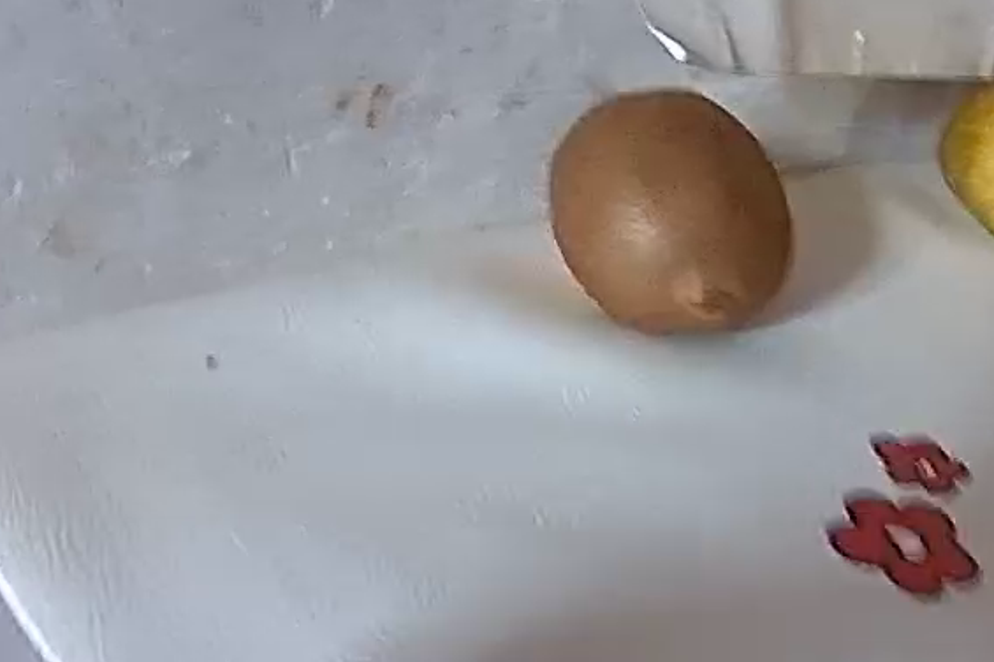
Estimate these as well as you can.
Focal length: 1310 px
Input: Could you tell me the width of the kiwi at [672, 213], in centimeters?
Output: 5.4
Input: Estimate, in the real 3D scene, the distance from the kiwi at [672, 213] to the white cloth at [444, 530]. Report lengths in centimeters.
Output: 9.0
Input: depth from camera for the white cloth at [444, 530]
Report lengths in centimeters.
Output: 23.0
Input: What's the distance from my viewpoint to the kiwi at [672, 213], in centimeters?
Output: 27.5
